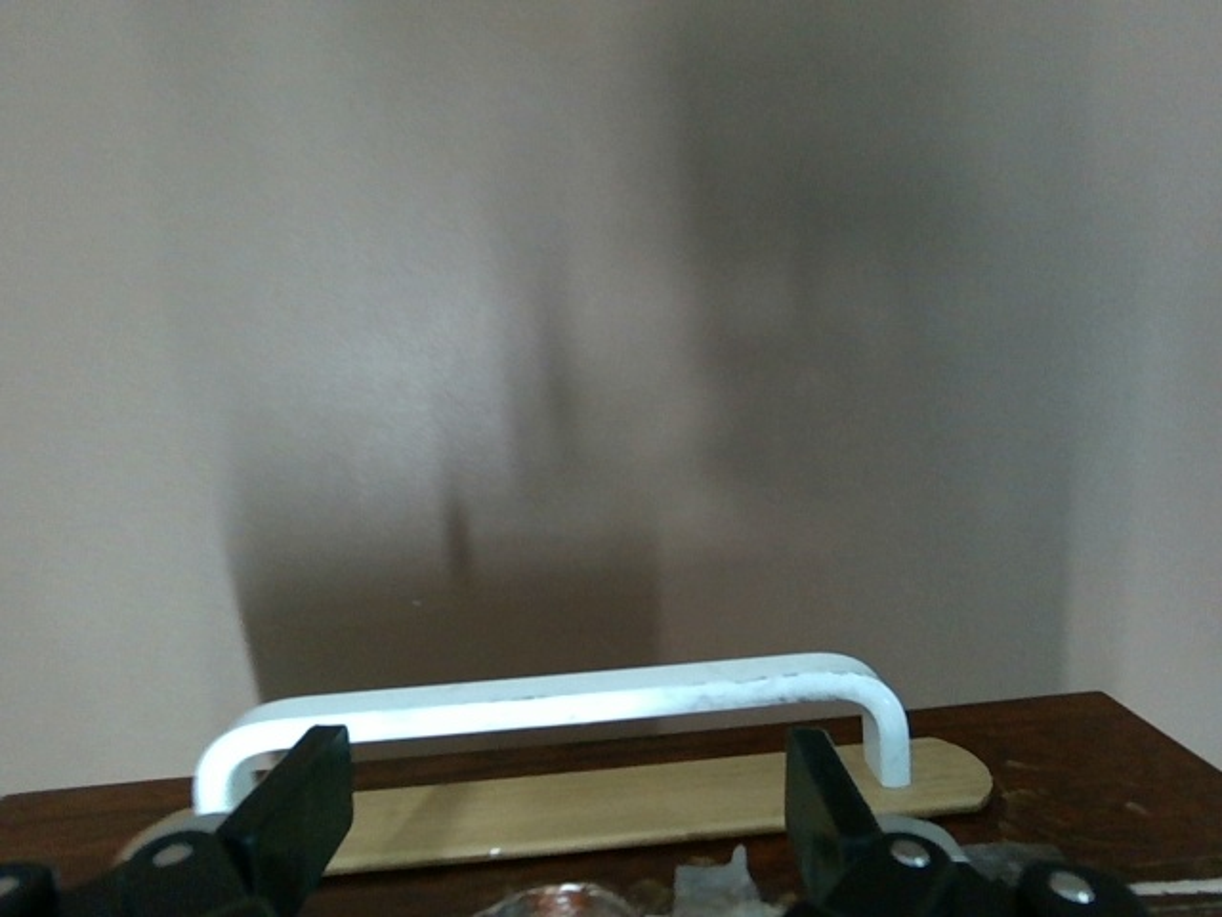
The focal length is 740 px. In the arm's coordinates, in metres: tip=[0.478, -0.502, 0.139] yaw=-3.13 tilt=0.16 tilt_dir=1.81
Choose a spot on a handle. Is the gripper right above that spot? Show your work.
Handle: at (554, 698)
Where the gripper would land: (571, 722)
Offset right in the image ≈ -0.004 m
Offset up in the image ≈ 0.006 m
Image right, in the arm's axes = (cos(yaw), sin(yaw)) = (cos(-3.13), sin(-3.13)) = (-1.000, -0.012)
Image up, in the arm's axes = (-sin(yaw), cos(yaw)) = (0.012, -1.000)
Move = offset right × image right + offset up × image up = -0.004 × (-1.000, -0.012) + 0.006 × (0.012, -1.000) = (0.004, -0.006) m
Target = tip + move = (0.478, -0.502) + (0.004, -0.006) = (0.482, -0.508) m
Length of the move = √(0.004² + (-0.006)²) = 0.007 m
Lined up (within 0.02 m)? 0.007 < 0.02, so yes
